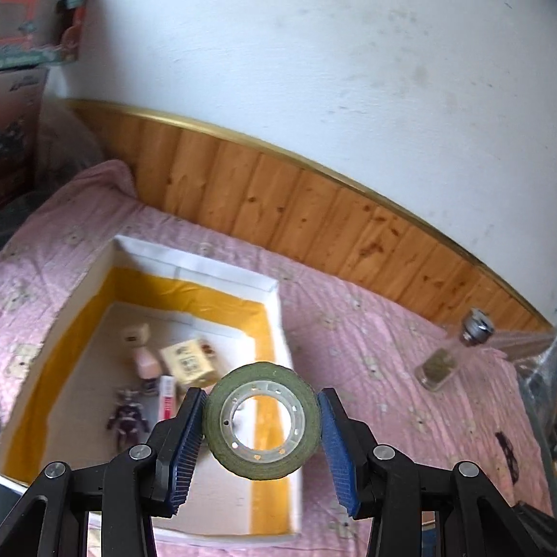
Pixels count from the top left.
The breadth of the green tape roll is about 47 millimetres.
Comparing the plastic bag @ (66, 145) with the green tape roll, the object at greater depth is the plastic bag.
